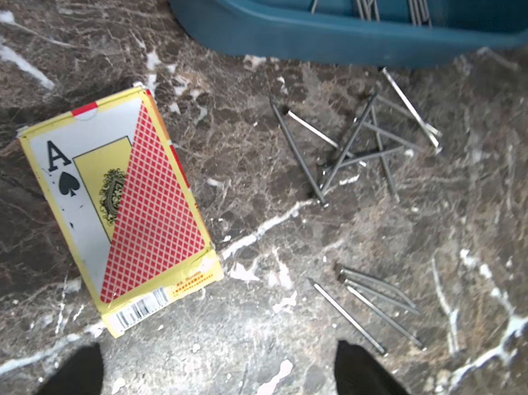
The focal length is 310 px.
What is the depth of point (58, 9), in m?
0.173
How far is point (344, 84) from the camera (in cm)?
22.4
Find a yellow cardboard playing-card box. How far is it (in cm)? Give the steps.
Pixel: (100, 154)
Opposite edges: (80, 107), (169, 303)
Apparent size = √((169 - 80)² + (303 - 107)²) = 215 px
True size ≈ 10.4 cm
Depth = focal length · true size / apparent size = 310 · 10.4 / 215 = 15.0 cm
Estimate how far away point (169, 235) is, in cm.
16.3
